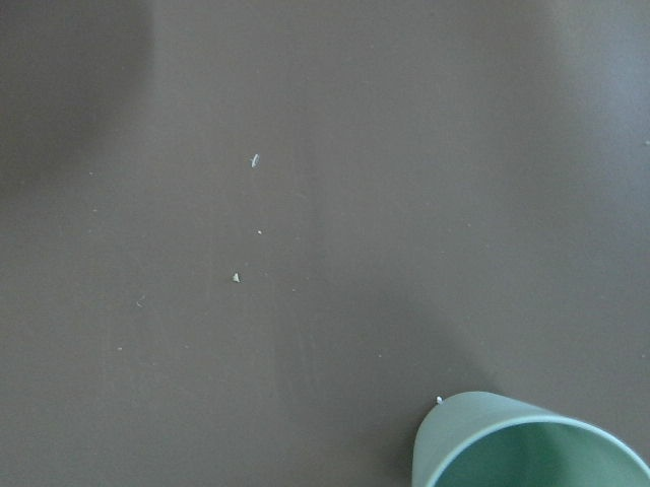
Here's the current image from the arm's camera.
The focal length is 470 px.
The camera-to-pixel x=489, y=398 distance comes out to 8 inches.
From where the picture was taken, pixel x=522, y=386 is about 9 inches away.
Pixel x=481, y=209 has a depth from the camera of 9 inches.
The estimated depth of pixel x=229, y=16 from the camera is 10 inches.
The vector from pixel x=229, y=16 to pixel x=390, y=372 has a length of 8 inches.
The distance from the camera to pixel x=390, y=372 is 9 inches.
